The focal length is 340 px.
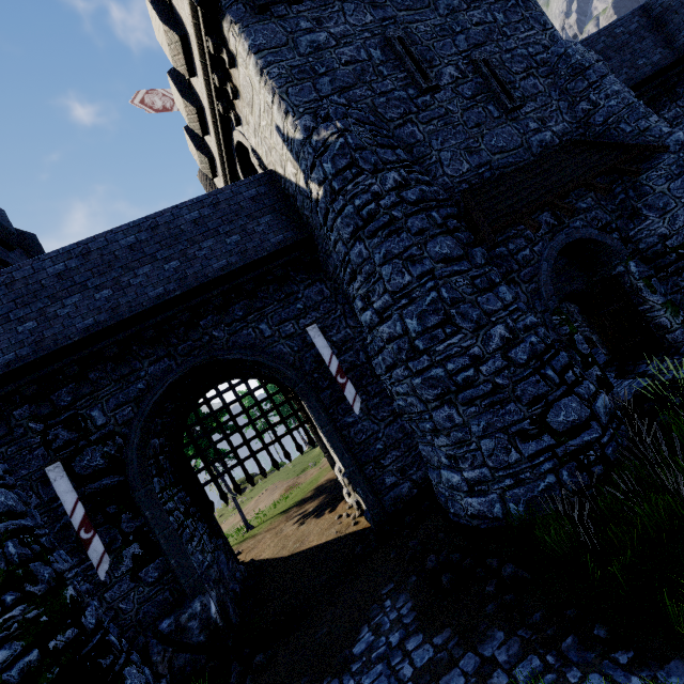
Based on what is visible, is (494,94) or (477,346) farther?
(494,94)

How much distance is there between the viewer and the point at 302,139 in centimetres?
838

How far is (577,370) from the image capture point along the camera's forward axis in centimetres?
746

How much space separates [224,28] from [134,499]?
12371 millimetres

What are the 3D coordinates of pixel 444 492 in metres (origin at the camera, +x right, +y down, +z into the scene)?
(2.49, 3.67, 8.35)

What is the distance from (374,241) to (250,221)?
470 centimetres

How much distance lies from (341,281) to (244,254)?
3.01m

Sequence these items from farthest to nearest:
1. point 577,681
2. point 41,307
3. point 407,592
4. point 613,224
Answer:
point 613,224
point 41,307
point 407,592
point 577,681

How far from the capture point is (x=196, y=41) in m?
9.65

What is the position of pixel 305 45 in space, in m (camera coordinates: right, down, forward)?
(-0.94, -7.58, 8.74)

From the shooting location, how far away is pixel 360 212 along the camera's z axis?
25.3 feet

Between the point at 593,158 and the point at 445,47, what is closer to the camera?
the point at 593,158

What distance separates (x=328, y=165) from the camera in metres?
7.93

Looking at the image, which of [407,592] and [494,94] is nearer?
[407,592]

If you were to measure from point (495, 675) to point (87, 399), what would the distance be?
33.5 feet

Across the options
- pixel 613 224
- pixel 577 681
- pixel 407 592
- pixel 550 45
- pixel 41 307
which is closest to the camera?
pixel 577 681

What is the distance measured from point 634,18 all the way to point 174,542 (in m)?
23.7

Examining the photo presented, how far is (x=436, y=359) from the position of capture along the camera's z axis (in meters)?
7.05

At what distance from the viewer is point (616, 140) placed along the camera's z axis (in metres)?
9.80

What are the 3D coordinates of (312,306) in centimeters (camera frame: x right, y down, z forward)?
(-93, -113, 1081)

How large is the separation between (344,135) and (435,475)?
28.0 feet

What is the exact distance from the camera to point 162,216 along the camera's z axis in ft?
32.6

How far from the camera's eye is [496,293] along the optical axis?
7.35 metres
